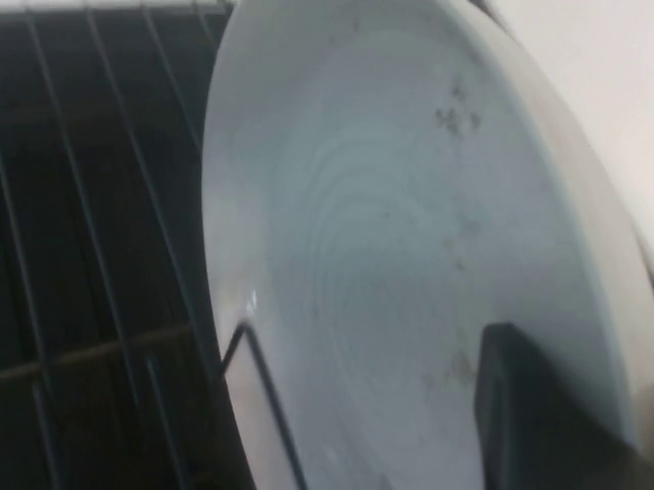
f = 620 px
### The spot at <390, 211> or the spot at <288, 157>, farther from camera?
The spot at <288, 157> is further away.

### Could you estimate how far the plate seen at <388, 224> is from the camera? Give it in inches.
6.5 inches, roughly.

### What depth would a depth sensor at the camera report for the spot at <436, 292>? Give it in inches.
About 6.1 inches from the camera.

